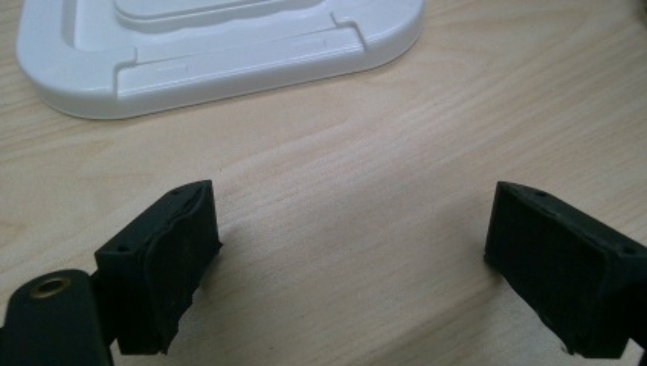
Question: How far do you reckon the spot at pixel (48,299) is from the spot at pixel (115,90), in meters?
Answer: 0.089 m.

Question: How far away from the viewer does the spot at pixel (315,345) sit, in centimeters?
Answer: 9.0 cm.

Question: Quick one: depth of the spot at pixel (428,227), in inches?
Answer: 4.2 in.

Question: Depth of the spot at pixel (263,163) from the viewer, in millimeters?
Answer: 117 mm.

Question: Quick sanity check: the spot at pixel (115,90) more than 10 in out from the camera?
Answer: No.

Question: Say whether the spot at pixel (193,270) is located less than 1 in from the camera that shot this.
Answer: No.

